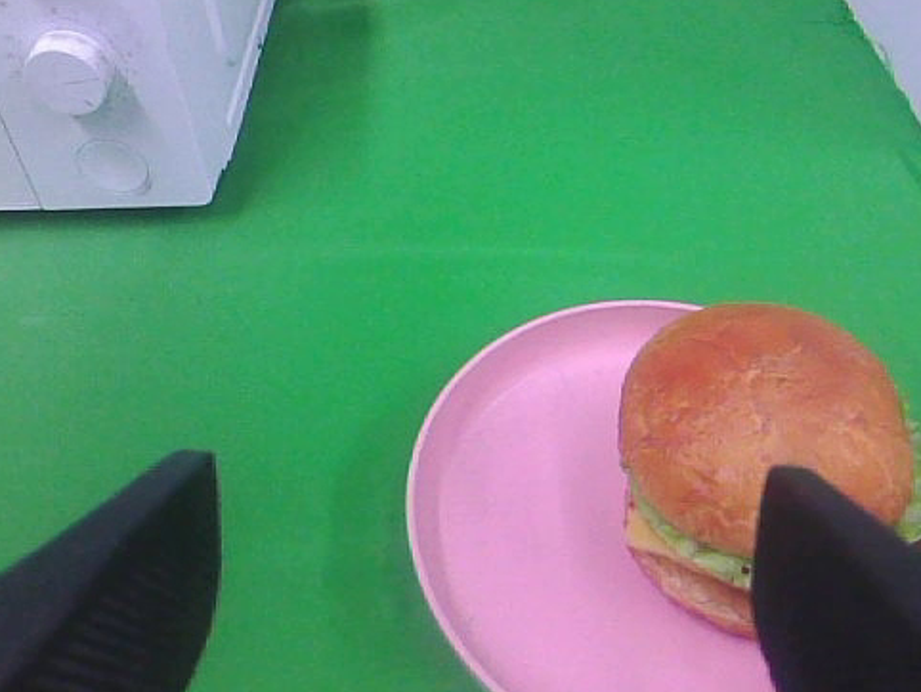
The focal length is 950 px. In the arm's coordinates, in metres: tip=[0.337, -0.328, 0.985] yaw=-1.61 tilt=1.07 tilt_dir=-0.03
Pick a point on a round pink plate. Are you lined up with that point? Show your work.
Round pink plate: pixel (507, 562)
Going straight down, the gripper lands: below the picture
Error right in the picture ≈ 0.009 m
Error up in the picture ≈ 0.105 m
Picture right, in the arm's axes = (cos(yaw), sin(yaw)) = (cos(-1.61), sin(-1.61)) = (-0.039, -0.999)
Picture up, in the arm's axes = (-sin(yaw), cos(yaw)) = (0.999, -0.039)
Move = error right × picture right + error up × picture up = 0.009 × (-0.039, -0.999) + 0.105 × (0.999, -0.039) = (0.105, -0.013) m
New position = tip + move = (0.337, -0.328) + (0.105, -0.013) = (0.442, -0.341) m
Length of the move = √(0.105² + (-0.013)²) = 0.106 m
Lined up (within 0.02 m)? 0.106 ≥ 0.02, so no
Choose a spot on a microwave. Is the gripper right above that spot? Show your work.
Microwave: pixel (77, 25)
Going straight down, the gripper lands: below the picture
Error right in the picture ≈ -0.192 m
Error up in the picture ≈ 0.331 m
Picture right, in the arm's axes = (cos(yaw), sin(yaw)) = (cos(-1.61), sin(-1.61)) = (-0.039, -0.999)
Picture up, in the arm's axes = (-sin(yaw), cos(yaw)) = (0.999, -0.039)
Move = error right × picture right + error up × picture up = -0.192 × (-0.039, -0.999) + 0.331 × (0.999, -0.039) = (0.338, 0.179) m
New position = tip + move = (0.337, -0.328) + (0.338, 0.179) = (0.675, -0.149) m
Length of the move = √(0.338² + 0.179²) = 0.382 m
Lined up (within 0.02 m)? 0.382 ≥ 0.02, so no
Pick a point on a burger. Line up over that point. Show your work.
Burger: pixel (755, 436)
Going straight down, the gripper lands: below the picture
Error right in the picture ≈ 0.090 m
Error up in the picture ≈ 0.113 m
Picture right, in the arm's axes = (cos(yaw), sin(yaw)) = (cos(-1.61), sin(-1.61)) = (-0.039, -0.999)
Picture up, in the arm's axes = (-sin(yaw), cos(yaw)) = (0.999, -0.039)
Move = error right × picture right + error up × picture up = 0.090 × (-0.039, -0.999) + 0.113 × (0.999, -0.039) = (0.109, -0.094) m
New position = tip + move = (0.337, -0.328) + (0.109, -0.094) = (0.446, -0.422) m
Length of the move = √(0.109² + (-0.094)²) = 0.144 m
Already lined up (within 0.02 m)? 0.144 ≥ 0.02, so no
